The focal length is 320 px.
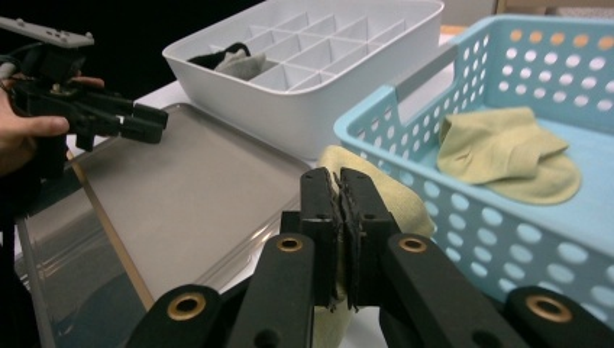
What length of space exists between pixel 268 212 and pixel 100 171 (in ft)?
0.804

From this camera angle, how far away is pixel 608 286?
118mm

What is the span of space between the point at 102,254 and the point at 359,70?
277mm

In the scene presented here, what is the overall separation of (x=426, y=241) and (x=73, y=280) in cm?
29.6

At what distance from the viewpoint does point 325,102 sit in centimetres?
26.5

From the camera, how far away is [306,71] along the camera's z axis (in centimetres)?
34.2

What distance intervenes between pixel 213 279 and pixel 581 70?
325 millimetres

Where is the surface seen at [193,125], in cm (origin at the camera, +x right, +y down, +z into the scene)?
(-15.0, -6.4, 41.7)

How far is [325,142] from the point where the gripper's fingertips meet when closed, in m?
0.185

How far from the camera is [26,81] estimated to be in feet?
1.006

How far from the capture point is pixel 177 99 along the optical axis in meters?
0.496

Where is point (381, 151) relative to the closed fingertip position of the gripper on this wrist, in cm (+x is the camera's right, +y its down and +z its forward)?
(3.2, -1.9, 5.9)

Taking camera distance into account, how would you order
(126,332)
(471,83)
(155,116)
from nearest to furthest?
(126,332) < (471,83) < (155,116)

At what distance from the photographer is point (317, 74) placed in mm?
326

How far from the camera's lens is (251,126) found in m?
0.348

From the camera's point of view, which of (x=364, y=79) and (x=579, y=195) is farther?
(x=364, y=79)

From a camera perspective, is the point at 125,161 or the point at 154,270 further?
the point at 125,161

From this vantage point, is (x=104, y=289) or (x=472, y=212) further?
(x=104, y=289)

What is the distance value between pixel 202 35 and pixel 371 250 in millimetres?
487

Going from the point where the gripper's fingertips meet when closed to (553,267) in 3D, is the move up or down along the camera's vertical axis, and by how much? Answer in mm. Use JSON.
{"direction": "down", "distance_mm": 33}

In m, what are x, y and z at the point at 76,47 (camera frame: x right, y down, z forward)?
(-0.232, -0.128, 0.315)

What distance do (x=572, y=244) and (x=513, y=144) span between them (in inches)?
5.86

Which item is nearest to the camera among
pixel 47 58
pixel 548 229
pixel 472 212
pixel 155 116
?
pixel 548 229

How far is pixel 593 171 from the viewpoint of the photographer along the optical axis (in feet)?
0.746

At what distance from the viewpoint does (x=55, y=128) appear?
0.301 m

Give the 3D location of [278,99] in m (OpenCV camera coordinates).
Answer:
(-0.023, -0.063, 0.265)

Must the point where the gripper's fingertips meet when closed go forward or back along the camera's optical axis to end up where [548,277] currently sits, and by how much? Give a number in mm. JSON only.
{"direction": "forward", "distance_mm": 25}
